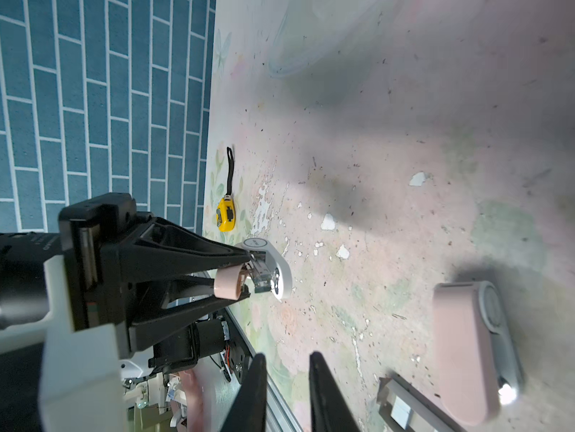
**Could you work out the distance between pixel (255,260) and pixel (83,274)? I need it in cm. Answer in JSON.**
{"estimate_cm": 9.8}

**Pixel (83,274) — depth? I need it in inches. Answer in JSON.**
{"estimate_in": 4.5}

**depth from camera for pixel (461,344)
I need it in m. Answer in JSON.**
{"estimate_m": 0.128}

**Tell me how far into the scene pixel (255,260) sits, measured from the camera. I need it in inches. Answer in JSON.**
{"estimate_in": 7.0}

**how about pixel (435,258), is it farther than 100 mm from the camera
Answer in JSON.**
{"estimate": true}

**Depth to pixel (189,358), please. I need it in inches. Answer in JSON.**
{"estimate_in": 16.8}

